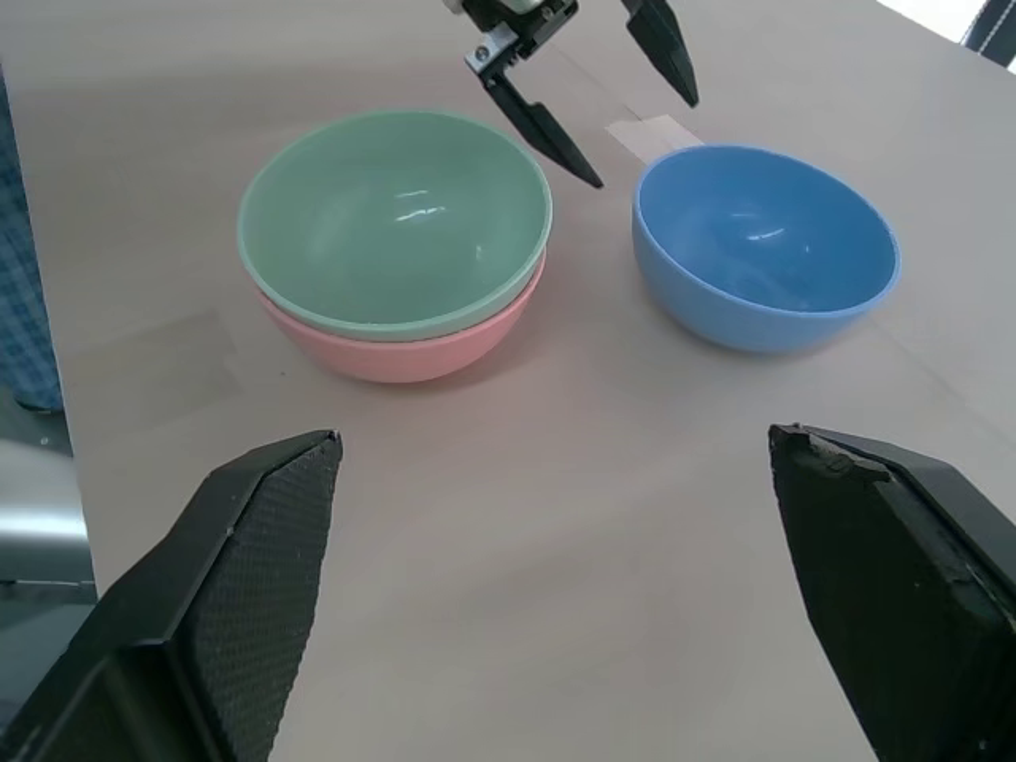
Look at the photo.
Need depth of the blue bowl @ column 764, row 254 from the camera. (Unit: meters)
0.37 meters.
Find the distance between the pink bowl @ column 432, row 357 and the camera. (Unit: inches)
10 inches.
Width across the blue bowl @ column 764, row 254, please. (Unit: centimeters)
13 centimeters.
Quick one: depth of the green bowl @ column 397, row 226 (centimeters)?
33 centimeters.
